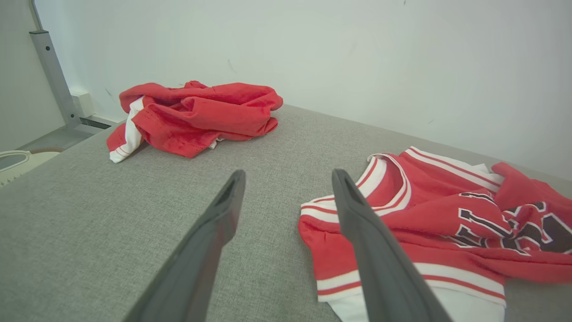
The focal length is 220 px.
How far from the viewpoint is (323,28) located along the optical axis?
1.749ft

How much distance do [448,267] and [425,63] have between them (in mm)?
530

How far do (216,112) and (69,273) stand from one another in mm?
194

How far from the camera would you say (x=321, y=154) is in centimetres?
31.2

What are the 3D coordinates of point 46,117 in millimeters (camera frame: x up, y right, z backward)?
(174, -797, -683)

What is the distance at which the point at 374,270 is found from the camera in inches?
2.59

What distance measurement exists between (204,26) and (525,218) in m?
0.742

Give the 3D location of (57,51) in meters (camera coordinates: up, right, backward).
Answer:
(0.417, -0.800, -0.714)

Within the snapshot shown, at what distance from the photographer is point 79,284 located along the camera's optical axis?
153 millimetres

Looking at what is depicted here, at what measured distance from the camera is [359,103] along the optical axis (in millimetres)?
607

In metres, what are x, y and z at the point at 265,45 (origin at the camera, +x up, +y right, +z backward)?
(0.334, -0.056, -0.578)

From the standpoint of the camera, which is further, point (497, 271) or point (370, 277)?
point (497, 271)

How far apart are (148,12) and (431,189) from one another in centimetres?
80.7

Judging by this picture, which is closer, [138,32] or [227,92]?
[227,92]

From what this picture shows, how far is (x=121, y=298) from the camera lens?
15.1 centimetres

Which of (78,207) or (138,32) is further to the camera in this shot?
(138,32)

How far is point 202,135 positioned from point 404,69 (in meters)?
0.529

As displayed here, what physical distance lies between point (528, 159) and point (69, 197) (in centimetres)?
98.0

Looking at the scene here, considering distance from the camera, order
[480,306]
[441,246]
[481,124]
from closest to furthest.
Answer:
[480,306] → [441,246] → [481,124]

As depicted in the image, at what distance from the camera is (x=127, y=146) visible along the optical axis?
0.833 ft

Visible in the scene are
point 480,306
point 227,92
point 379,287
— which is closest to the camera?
point 379,287

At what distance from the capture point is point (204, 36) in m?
0.598

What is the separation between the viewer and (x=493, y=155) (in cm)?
60.1
